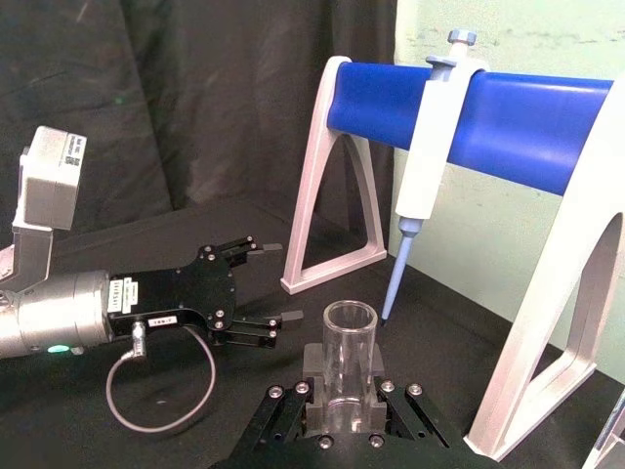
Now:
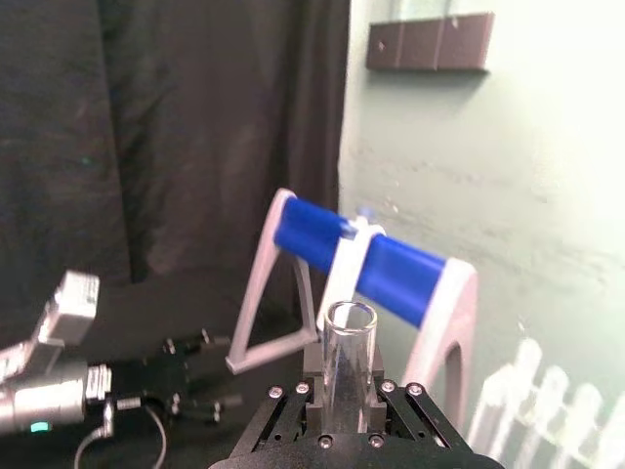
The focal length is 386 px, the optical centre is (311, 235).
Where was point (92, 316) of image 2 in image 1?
[76, 184]
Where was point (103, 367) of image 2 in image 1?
[127, 279]
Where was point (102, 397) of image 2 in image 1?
[127, 311]
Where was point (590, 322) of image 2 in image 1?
out of view
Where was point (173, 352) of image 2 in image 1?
[212, 259]
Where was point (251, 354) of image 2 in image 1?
[308, 273]
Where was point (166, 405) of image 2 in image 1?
[208, 320]
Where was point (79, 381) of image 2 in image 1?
[96, 293]
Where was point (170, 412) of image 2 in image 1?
[214, 329]
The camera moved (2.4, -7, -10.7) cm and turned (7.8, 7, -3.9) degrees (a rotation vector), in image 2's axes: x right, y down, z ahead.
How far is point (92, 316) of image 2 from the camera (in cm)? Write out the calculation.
In image 1: (76, 184)
Lens distortion: small
Without the rotation = (76, 184) rotated by (-7.8, -7, 3.9) degrees = (12, 216)
Disparity in y = 216 − 316 = -100 px
Pixels from centre = 216 − 235 = -19 px
Depth = (focal length × move down − pixels from centre × move ahead) ÷ disparity = (386 × (-7) − (-19) × (-10.7)) ÷ (-100) = (-2702 − 203.3) ÷ (-100) = -2905.3 ÷ (-100) = 29.1 cm
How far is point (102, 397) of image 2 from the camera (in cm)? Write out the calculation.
In image 1: (127, 311)
Lens distortion: small
Without the rotation = (127, 311) rotated by (-7.8, -7, 3.9) degrees = (50, 359)
Disparity in x = 50 − 102 = -52 px
Pixels from centre = 50 − 311 = -261 px
Depth = (focal length × move right − pixels from centre × move ahead) ÷ disparity = (386 × 2.4 − (-261) × (-10.7)) ÷ (-52) = (926.4 − 2792.7) ÷ (-52) = -1866.3 ÷ (-52) = 35.9 cm
